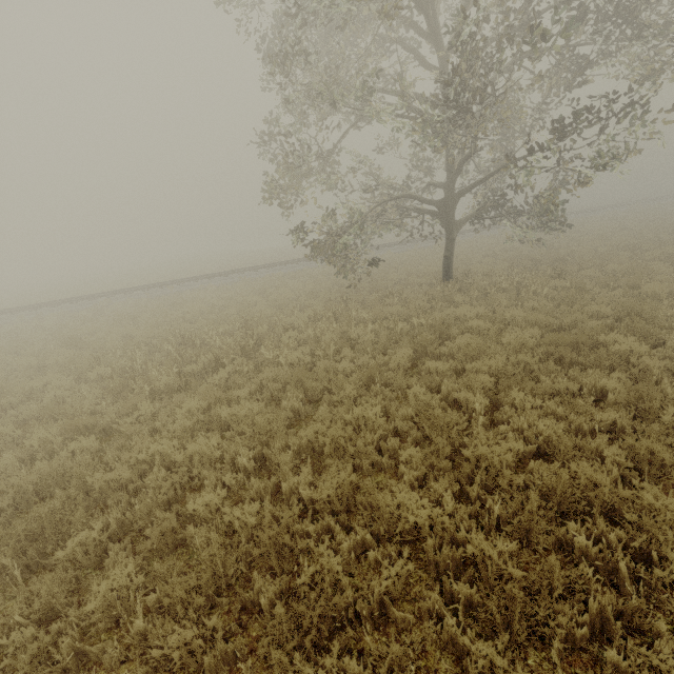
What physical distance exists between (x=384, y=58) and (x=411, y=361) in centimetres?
1174

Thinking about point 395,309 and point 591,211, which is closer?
point 395,309

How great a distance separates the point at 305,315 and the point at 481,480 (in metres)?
8.81

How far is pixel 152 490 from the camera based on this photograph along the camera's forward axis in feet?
16.6

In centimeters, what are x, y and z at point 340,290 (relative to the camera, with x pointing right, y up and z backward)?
(17, 213, -1530)

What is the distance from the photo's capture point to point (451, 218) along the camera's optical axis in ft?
44.8

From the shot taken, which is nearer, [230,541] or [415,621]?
[415,621]

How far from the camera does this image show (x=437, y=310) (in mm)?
11516

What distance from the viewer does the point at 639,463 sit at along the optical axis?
4.45 meters

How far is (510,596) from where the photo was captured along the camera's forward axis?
9.52ft

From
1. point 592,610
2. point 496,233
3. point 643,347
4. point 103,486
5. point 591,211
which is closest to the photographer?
point 592,610

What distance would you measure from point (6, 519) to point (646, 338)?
1253cm

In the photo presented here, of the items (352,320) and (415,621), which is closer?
(415,621)

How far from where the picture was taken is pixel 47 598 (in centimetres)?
361

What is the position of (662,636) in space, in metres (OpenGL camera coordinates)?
(2.73, -2.51, -2.82)

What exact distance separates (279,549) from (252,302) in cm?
1415

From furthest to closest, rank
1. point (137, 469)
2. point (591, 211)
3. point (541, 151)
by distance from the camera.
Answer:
point (591, 211) → point (541, 151) → point (137, 469)

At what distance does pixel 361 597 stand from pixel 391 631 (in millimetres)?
354

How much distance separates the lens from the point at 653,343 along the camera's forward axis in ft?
25.9

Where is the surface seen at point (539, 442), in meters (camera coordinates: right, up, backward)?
(3.00, -1.57, -4.99)

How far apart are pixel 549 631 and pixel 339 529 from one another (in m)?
2.11

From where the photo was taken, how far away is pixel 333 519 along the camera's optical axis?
13.9ft
